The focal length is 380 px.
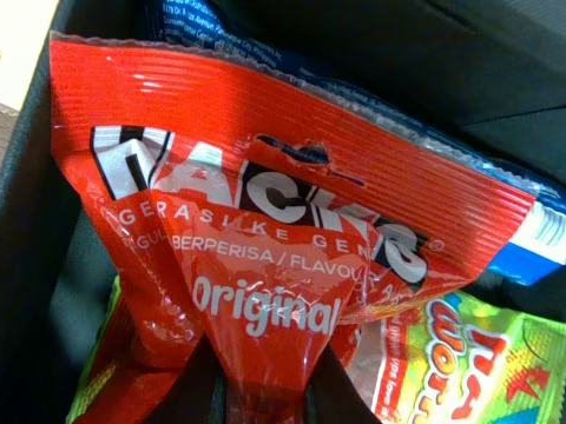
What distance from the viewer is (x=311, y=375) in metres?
0.07

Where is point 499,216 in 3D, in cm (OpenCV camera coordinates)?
(5.0, 0.1, 9.2)

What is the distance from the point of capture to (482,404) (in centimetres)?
15.5

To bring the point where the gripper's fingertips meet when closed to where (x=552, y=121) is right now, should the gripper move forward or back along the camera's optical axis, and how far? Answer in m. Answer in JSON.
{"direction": "forward", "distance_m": 0.019}

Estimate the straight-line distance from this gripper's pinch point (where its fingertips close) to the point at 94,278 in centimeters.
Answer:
7.0

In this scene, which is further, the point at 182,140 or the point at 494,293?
the point at 494,293

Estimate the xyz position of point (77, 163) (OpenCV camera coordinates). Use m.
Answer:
(-0.041, -0.010, 0.074)

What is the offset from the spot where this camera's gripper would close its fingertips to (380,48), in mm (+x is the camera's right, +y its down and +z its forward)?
(33, -78, 9)

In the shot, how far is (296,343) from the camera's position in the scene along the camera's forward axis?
68 mm

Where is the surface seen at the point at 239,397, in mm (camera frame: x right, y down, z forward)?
(-8, 32, 66)

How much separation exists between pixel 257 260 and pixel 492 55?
0.07m

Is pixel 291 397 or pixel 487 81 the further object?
pixel 487 81

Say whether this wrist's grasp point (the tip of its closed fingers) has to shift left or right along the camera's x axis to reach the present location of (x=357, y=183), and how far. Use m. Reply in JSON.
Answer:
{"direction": "right", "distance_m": 0.023}

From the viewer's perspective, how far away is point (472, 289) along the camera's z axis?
18.4 cm

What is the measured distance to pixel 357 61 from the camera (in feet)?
0.37

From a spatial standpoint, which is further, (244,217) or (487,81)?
(487,81)

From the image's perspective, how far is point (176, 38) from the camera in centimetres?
9.9

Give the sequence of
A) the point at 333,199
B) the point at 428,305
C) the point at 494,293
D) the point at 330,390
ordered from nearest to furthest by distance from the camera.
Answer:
1. the point at 330,390
2. the point at 333,199
3. the point at 428,305
4. the point at 494,293

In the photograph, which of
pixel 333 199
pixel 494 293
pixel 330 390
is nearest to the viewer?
pixel 330 390

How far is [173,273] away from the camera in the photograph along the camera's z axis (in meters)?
0.08

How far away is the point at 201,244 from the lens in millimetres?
70

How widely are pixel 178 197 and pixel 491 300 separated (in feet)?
0.56

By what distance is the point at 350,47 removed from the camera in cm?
10.8

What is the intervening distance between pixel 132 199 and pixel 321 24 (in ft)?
0.22

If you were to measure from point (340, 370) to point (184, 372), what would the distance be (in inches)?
1.13
